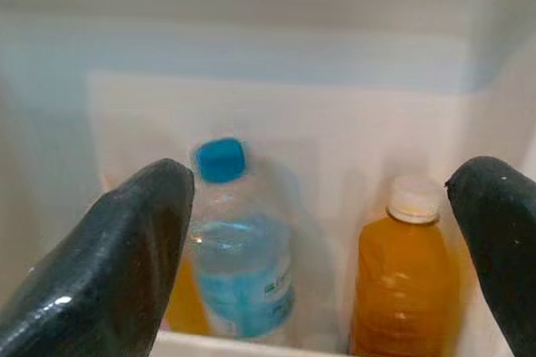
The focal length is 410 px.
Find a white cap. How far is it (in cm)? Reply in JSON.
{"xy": [415, 195], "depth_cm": 22.1}
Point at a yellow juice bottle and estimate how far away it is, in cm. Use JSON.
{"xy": [406, 280], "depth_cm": 22.3}
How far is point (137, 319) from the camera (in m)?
0.068
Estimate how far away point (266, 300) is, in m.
0.241
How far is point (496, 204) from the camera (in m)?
0.081
